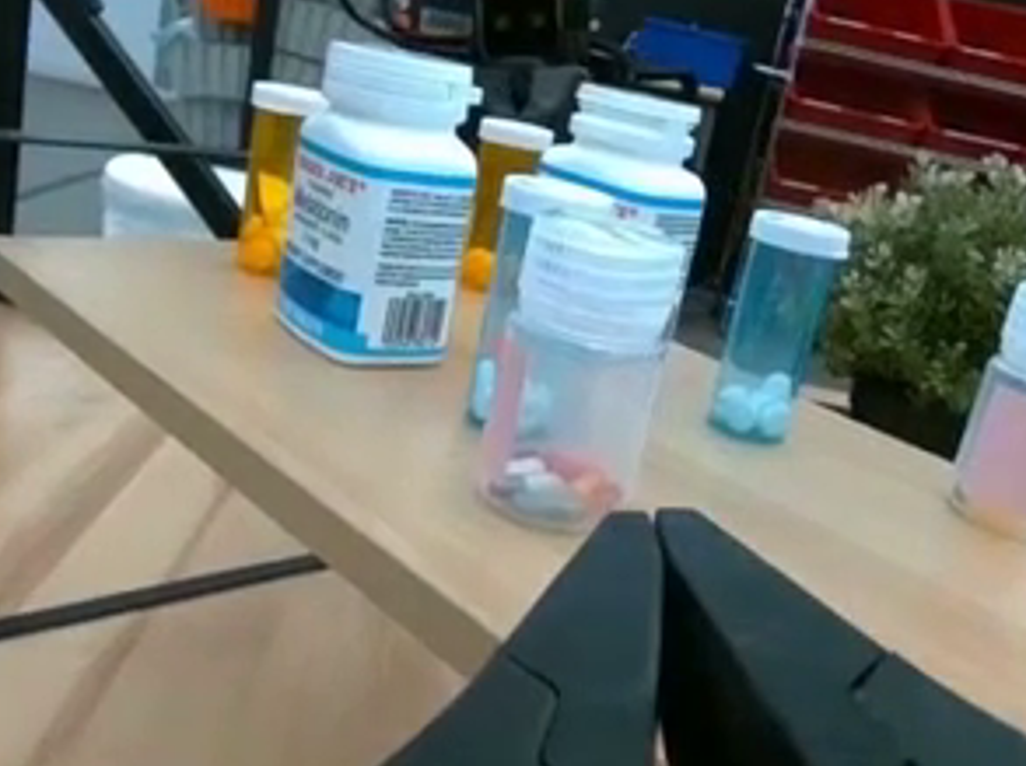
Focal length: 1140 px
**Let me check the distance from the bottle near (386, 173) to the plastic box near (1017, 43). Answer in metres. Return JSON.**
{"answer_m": 4.36}

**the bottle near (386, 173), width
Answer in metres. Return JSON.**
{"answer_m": 0.05}

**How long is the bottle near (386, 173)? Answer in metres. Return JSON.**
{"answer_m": 0.08}

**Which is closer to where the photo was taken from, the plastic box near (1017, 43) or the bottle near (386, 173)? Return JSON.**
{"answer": "bottle"}

